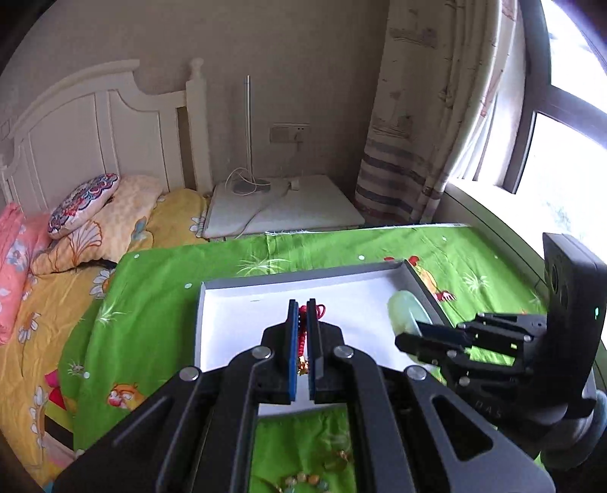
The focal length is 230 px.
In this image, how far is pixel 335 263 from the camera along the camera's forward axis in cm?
36.8

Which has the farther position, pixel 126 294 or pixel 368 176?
pixel 368 176

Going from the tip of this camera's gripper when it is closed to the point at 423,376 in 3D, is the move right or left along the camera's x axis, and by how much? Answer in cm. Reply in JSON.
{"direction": "right", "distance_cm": 3.9}

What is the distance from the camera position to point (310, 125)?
91.5cm

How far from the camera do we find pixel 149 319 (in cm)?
25.2

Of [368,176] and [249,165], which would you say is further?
[249,165]

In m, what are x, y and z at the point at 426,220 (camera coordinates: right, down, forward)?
(0.376, -0.088, 0.634)

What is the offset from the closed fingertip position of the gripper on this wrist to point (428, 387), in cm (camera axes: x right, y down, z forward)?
(3.8, 0.6, -7.7)

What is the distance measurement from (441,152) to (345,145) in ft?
1.833

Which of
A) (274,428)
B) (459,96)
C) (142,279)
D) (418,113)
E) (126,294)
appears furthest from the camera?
(418,113)

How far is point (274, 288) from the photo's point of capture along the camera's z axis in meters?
0.302

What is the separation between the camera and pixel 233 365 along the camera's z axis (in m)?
0.067

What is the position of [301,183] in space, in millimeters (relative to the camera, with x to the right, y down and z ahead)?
(-5, -280, 967)

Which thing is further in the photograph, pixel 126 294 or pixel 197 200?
pixel 197 200

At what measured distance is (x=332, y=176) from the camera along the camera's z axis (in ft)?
3.570

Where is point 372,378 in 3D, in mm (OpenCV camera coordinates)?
(21, 39, 61)

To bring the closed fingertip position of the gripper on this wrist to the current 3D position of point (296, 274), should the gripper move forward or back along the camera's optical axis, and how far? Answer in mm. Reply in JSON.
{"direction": "forward", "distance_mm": 173}

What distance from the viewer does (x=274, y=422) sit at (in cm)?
17.7

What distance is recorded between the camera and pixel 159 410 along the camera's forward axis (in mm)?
45

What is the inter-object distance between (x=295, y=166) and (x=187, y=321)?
0.897 metres

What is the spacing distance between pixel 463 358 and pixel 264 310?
0.227 metres

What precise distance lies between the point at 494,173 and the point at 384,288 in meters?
0.778

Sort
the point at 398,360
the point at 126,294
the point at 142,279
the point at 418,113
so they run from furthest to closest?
the point at 418,113
the point at 142,279
the point at 126,294
the point at 398,360

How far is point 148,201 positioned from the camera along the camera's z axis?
0.729 meters

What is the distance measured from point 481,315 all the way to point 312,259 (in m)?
0.261

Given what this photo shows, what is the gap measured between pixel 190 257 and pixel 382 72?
84.9cm

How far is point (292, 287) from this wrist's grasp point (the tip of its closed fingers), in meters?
0.178
